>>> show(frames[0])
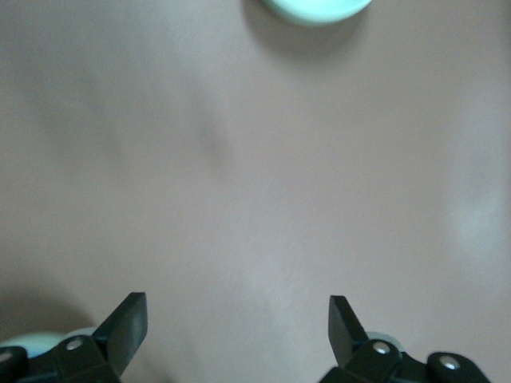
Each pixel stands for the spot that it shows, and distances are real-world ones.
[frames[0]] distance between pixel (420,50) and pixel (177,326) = 40 centimetres
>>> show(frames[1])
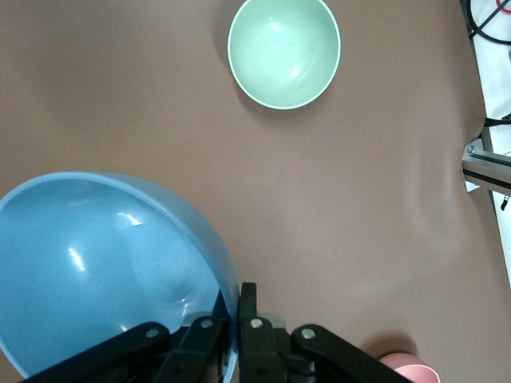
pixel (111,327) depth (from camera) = 19 centimetres
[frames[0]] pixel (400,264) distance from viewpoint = 37 centimetres
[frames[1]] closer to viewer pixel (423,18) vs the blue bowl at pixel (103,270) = The blue bowl at pixel (103,270)
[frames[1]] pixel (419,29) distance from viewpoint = 43 centimetres
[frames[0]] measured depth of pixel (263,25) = 31 centimetres
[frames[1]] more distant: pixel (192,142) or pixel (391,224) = Pixel (391,224)
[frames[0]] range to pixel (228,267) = 33 centimetres
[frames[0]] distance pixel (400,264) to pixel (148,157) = 31 centimetres
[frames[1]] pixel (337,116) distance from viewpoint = 45 centimetres
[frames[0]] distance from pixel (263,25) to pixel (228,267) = 25 centimetres
